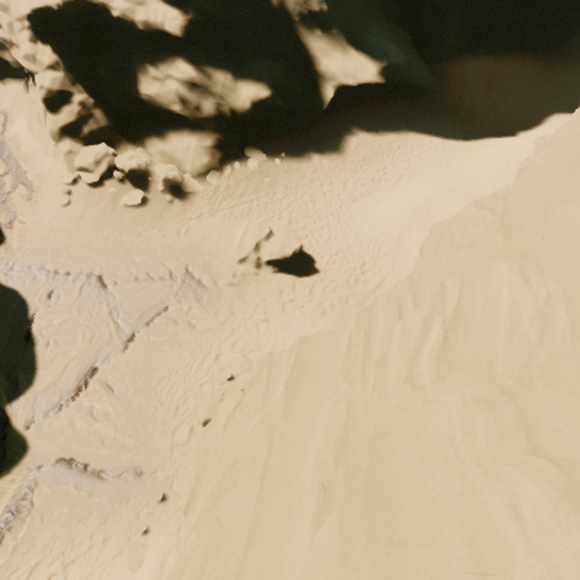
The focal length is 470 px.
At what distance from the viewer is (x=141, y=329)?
55.3 feet

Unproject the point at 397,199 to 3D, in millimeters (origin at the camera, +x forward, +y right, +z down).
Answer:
(22629, 5328, -4574)

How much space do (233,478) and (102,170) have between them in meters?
13.8

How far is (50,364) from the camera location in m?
15.7

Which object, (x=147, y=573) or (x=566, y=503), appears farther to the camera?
(x=147, y=573)

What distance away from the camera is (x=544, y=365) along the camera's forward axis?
1025 cm

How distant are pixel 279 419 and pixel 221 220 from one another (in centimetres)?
975

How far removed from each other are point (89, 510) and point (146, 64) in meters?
17.2

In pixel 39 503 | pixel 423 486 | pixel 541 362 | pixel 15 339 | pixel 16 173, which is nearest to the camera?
pixel 423 486

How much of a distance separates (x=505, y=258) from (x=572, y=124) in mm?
5310

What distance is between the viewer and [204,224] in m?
19.8

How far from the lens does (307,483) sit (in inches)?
455

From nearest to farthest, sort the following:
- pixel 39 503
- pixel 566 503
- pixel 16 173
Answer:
pixel 566 503, pixel 39 503, pixel 16 173

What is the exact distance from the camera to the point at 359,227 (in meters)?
21.4

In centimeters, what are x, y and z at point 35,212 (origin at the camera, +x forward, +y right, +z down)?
(1928, -1067, -333)

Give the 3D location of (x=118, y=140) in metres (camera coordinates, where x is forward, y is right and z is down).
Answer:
(20.43, -7.80, -6.88)

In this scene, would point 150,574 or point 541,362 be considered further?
point 150,574

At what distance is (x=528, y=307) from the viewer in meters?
11.0

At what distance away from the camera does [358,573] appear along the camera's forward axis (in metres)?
6.04

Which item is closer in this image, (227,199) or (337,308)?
(337,308)

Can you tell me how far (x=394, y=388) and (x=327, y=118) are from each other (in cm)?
1871

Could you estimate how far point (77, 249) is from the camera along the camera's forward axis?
18661 millimetres

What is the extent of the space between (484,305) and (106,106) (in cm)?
1766
